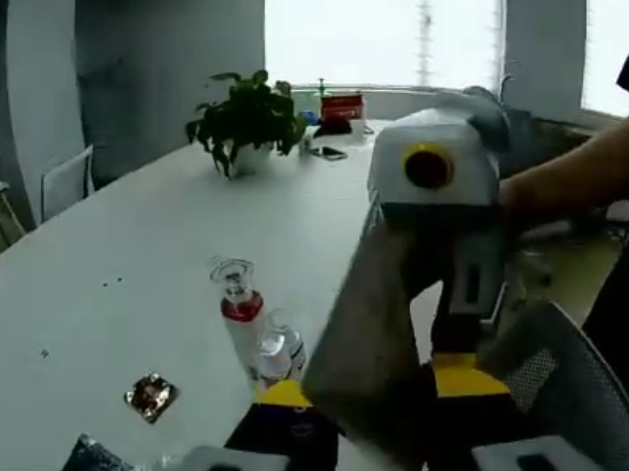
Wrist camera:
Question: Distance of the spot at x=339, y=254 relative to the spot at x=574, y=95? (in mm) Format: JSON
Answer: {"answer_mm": 2386}

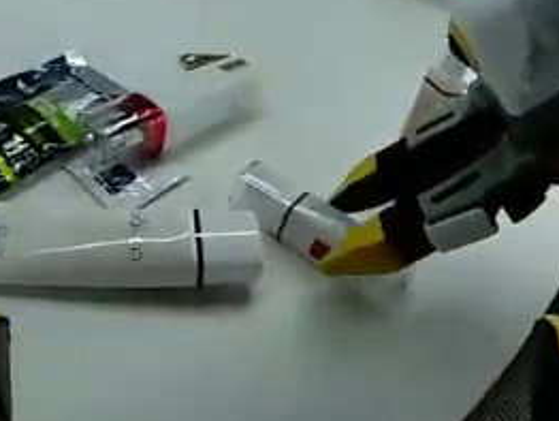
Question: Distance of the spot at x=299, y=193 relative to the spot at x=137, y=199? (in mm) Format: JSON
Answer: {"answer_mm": 103}

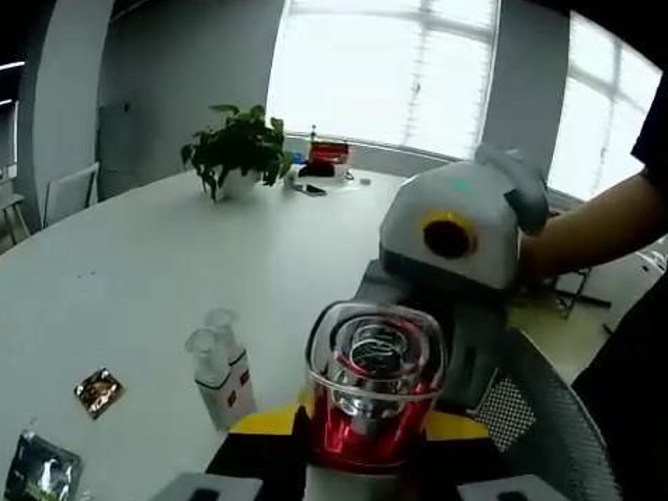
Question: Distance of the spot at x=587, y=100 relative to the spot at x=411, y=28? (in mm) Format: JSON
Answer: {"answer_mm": 1648}

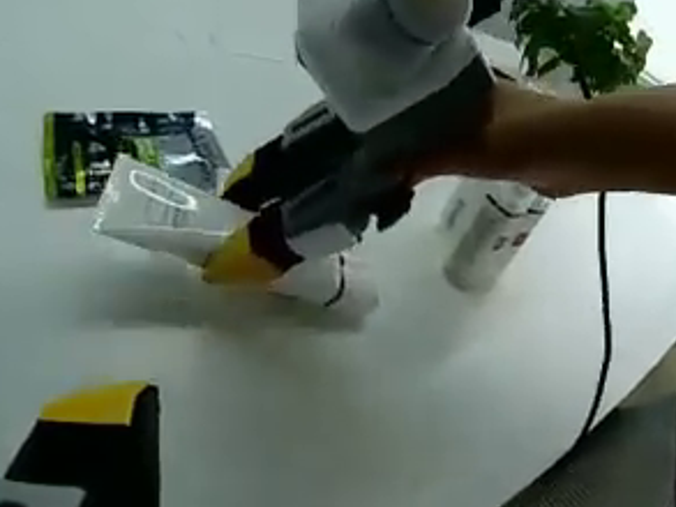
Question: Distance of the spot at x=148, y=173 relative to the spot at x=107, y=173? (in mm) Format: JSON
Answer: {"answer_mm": 94}

